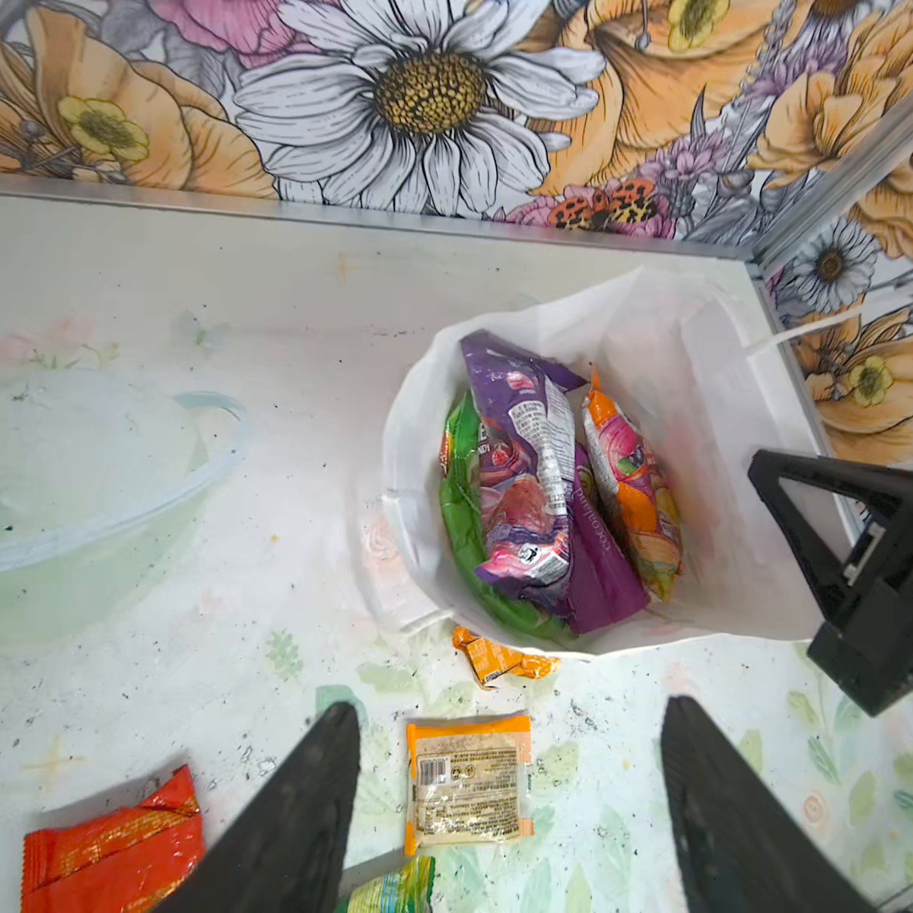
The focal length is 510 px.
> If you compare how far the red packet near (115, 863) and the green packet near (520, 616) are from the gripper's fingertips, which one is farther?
the red packet
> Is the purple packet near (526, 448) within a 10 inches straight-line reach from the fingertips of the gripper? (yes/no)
yes
